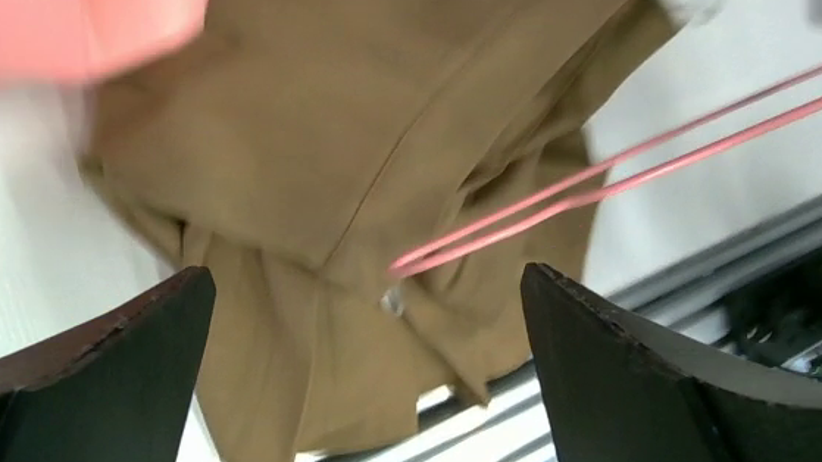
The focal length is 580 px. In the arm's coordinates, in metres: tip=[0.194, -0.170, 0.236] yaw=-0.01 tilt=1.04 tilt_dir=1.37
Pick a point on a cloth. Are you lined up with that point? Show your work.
Cloth: pixel (588, 184)
Spot straight below the gripper: (271, 277)
Gap right in the picture ≈ 0.229 m
Gap up in the picture ≈ 0.066 m
Picture right, in the arm's axes = (cos(yaw), sin(yaw)) = (cos(-0.01), sin(-0.01)) = (1.000, -0.010)
Picture up, in the arm's axes = (-sin(yaw), cos(yaw)) = (0.010, 1.000)
Move = gap right · picture right + gap up · picture up = 0.229 · (1.000, -0.010) + 0.066 · (0.010, 1.000) = (0.230, 0.064) m
Goal = tip + move = (0.194, -0.170) + (0.230, 0.064) = (0.424, -0.106) m
Length of the move = √(0.230² + 0.064²) = 0.239 m
Lined up (within 0.02 m)? 0.239 ≥ 0.02, so no
